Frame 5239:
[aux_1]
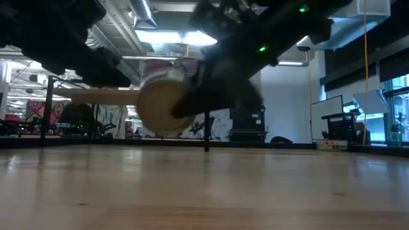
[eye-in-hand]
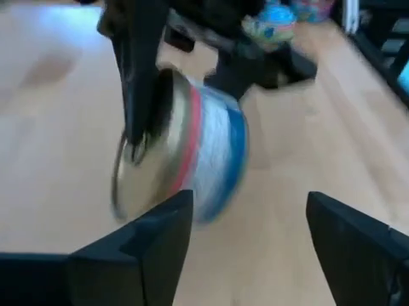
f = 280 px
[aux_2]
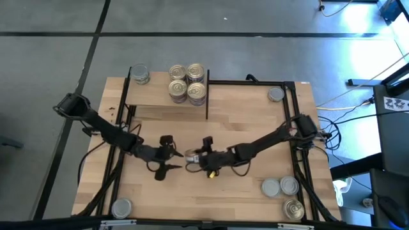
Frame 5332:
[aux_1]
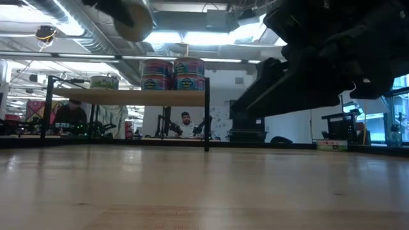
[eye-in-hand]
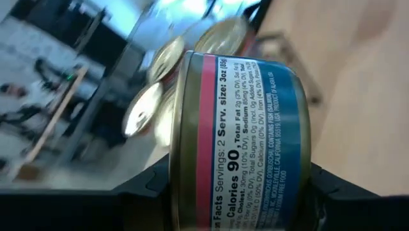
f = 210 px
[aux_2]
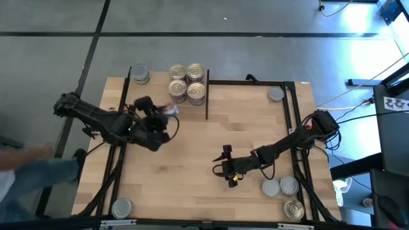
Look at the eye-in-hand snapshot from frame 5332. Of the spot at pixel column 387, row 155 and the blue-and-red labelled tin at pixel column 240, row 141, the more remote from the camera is the spot at pixel column 387, row 155.
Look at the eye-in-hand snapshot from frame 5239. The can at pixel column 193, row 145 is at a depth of 0.135 m.
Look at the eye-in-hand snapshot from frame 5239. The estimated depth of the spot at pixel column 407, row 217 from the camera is 0.219 m.
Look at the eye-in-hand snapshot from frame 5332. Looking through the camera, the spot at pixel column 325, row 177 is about 0.070 m away.
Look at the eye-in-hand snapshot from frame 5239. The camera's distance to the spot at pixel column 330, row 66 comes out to 0.387 m.
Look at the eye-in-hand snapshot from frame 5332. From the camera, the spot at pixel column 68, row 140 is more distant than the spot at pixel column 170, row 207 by 2.506 m.
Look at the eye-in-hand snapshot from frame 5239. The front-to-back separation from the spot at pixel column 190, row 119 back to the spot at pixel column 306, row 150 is 0.133 m.
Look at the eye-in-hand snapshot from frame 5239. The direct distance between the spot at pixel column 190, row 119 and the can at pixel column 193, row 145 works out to 0.014 m.
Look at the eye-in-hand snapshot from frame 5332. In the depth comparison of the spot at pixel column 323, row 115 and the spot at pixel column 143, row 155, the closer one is the spot at pixel column 323, row 115.
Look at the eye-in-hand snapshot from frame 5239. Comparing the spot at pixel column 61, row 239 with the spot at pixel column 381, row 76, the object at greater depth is the spot at pixel column 381, row 76.
